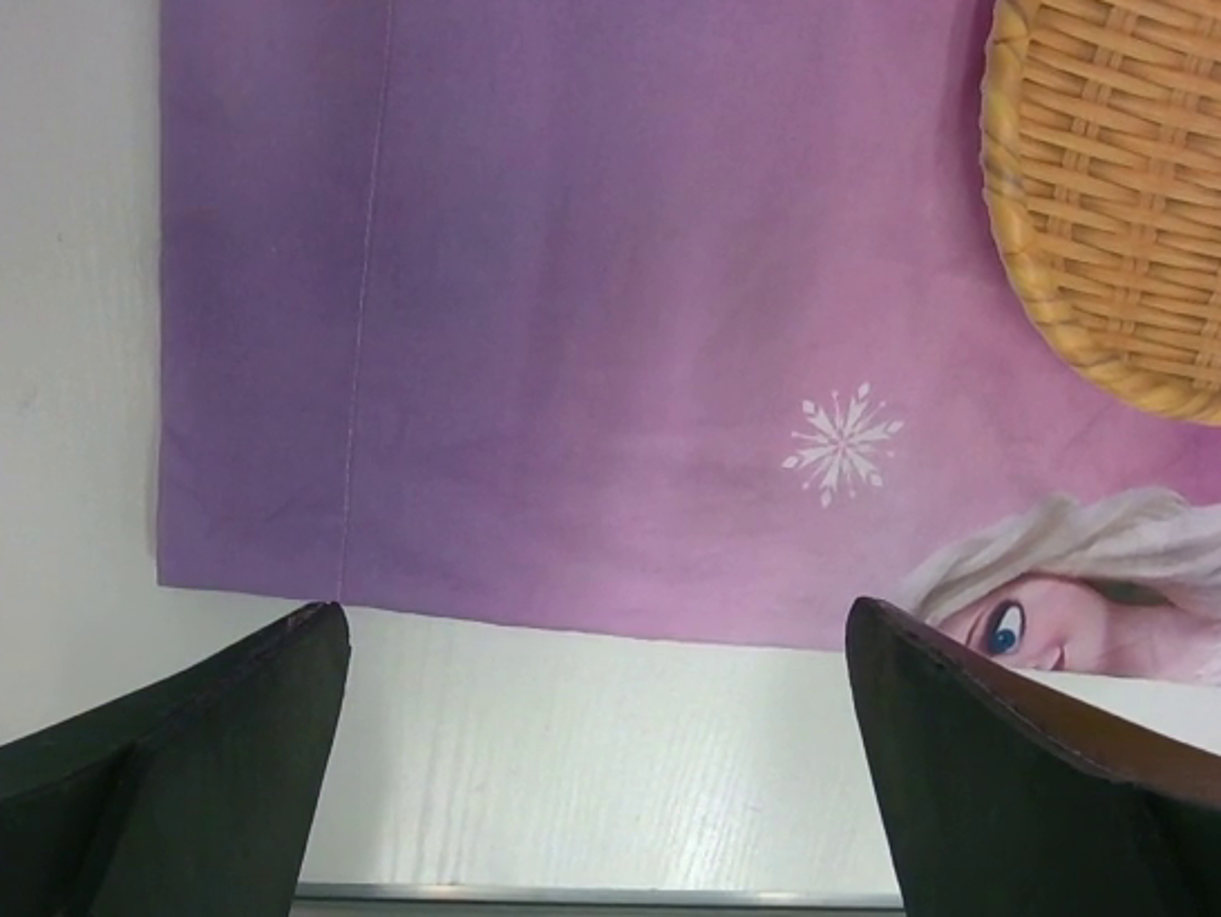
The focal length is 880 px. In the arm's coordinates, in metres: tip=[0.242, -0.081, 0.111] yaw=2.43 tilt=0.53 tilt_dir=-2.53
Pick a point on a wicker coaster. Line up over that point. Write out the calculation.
Wicker coaster: at (1137, 86)
Going straight down, the gripper lands at: (548, 458)
Gap right in the picture ≈ 0.146 m
Gap up in the picture ≈ 0.091 m
Picture right, in the arm's axes = (cos(yaw), sin(yaw)) = (cos(2.43), sin(2.43)) = (-0.757, 0.653)
Picture up, in the arm's axes = (-sin(yaw), cos(yaw)) = (-0.653, -0.757)
Move = gap right × picture right + gap up × picture up = 0.146 × (-0.757, 0.653) + 0.091 × (-0.653, -0.757) = (-0.170, 0.026) m
New position = tip + move = (0.242, -0.081) + (-0.170, 0.026) = (0.072, -0.055) m
Distance to move = √((-0.170)² + 0.026²) = 0.172 m
Lined up to begin with (within 0.02 m)? 0.172 ≥ 0.02, so no
